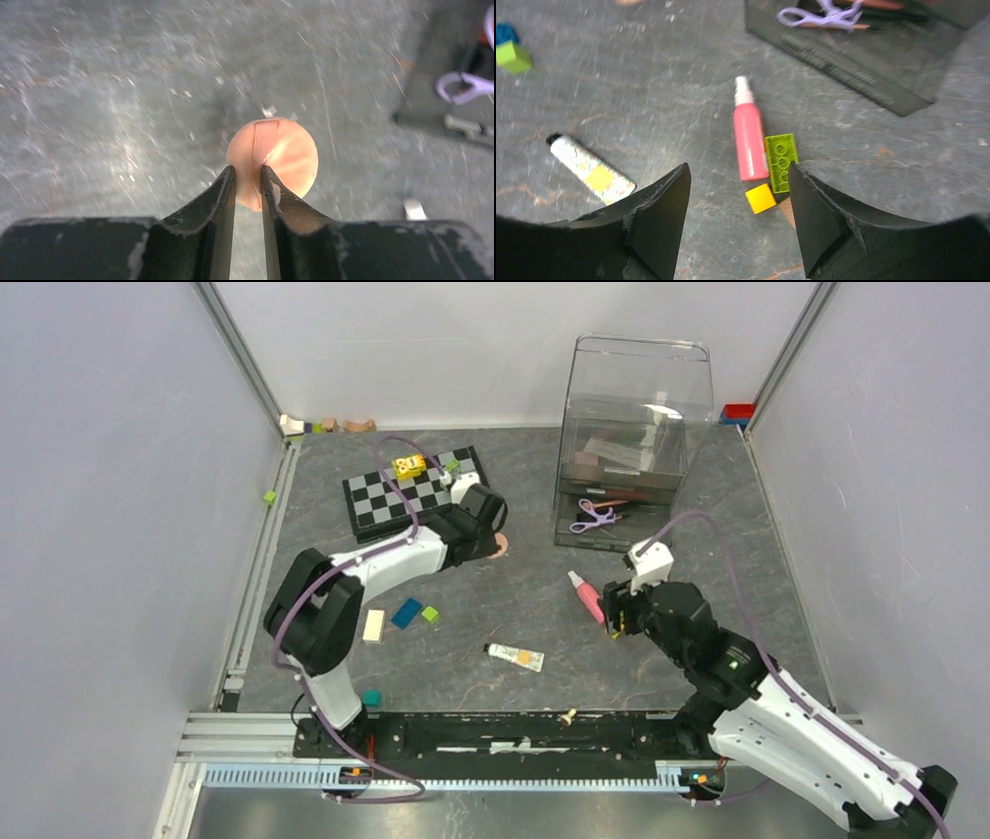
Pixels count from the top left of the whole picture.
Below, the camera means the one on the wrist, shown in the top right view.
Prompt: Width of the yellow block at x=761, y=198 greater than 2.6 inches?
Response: No.

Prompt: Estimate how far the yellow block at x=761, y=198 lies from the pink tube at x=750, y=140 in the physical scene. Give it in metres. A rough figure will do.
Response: About 0.06 metres.

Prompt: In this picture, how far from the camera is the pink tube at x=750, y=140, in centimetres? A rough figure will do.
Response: About 28 centimetres.

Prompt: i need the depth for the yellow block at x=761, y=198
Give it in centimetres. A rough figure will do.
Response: About 27 centimetres.

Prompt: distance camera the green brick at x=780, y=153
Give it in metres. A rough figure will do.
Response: About 0.29 metres.

